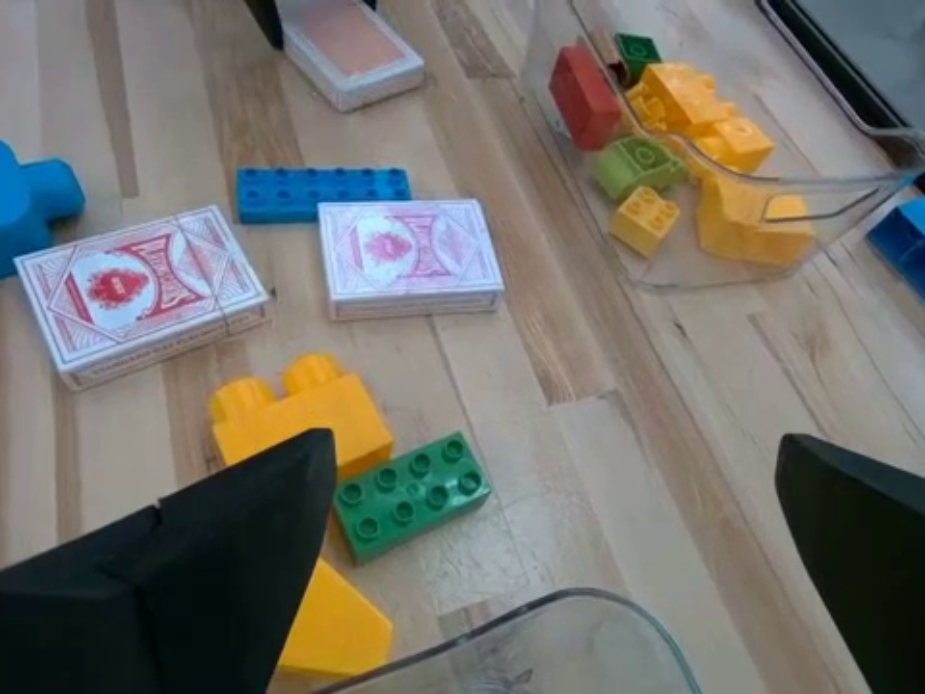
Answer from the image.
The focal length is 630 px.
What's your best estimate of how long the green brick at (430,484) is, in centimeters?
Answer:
6.4
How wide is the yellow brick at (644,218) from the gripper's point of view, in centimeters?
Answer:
3.3
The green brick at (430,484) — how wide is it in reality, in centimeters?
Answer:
3.3
